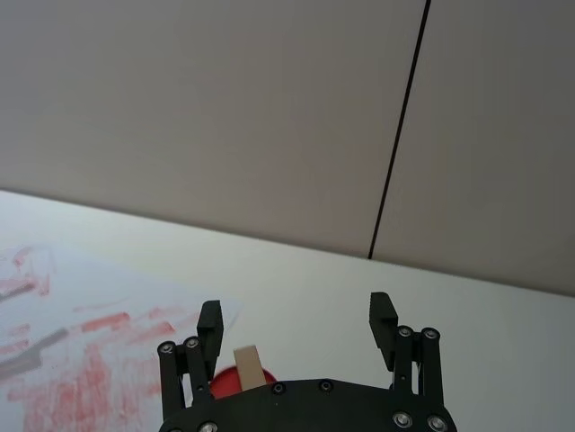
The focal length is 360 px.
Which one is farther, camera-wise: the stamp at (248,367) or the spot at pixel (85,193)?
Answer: the spot at pixel (85,193)
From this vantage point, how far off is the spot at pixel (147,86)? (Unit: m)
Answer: about 0.398 m
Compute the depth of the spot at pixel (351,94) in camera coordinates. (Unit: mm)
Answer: about 346 mm
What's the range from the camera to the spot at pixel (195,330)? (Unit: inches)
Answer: about 13.7 in
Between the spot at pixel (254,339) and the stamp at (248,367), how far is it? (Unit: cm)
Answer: about 7.9 cm
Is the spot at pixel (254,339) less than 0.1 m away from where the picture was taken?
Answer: no
